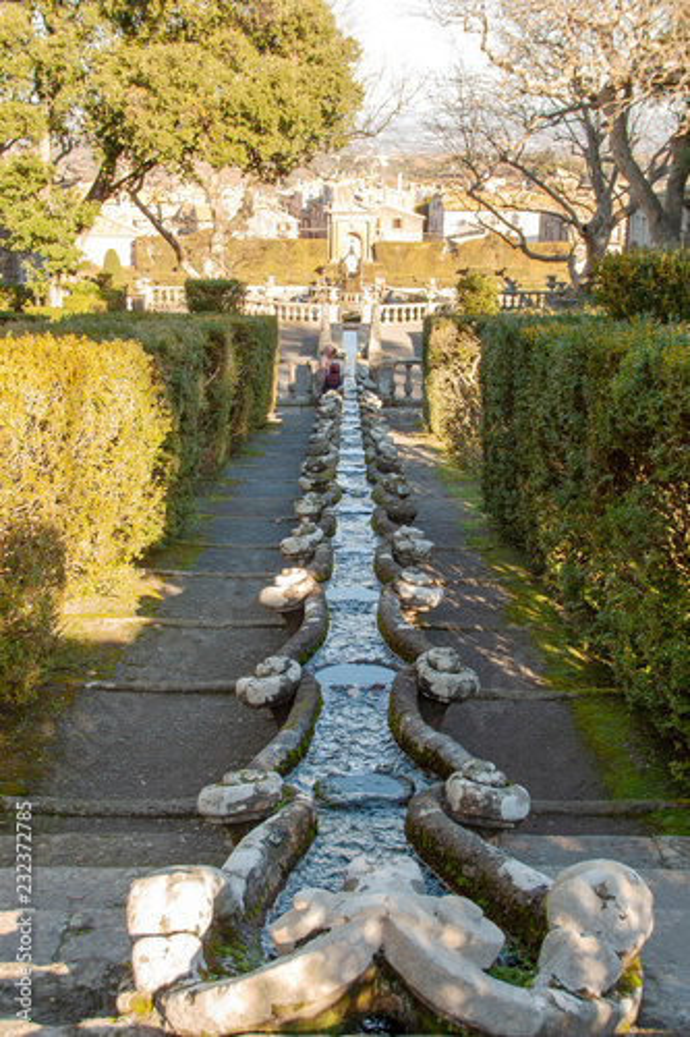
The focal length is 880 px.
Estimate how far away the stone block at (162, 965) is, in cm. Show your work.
Opposite edges: (130, 962), (203, 962)
True span: about 20.6 cm
Apparent span = 203 - 130 = 73 px
Distance from the camera = focal length * true span / apparent span = 880 * 20.6 / 73 = 248.3 cm
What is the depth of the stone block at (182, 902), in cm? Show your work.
Opposite edges: (129, 887), (225, 887)
True span: about 28.4 cm
Apparent span = 225 - 129 = 96 px
Distance from the camera = focal length * true span / apparent span = 880 * 28.4 / 96 = 260.3 cm
